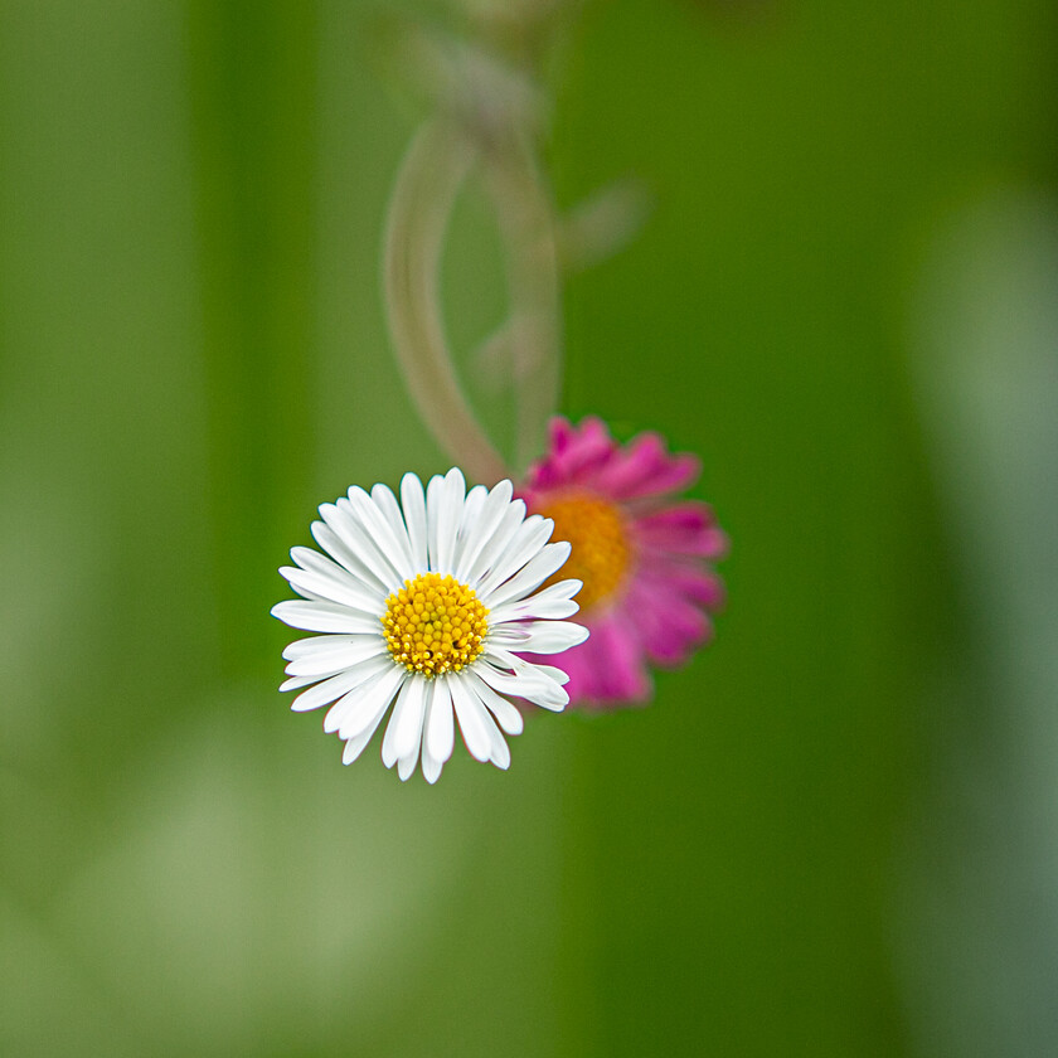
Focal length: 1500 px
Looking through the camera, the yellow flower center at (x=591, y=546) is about 100 mm away.
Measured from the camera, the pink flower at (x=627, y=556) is 105 mm away.
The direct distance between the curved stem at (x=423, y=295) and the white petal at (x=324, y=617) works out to 37 mm.
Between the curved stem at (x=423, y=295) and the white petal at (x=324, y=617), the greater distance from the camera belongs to the curved stem.
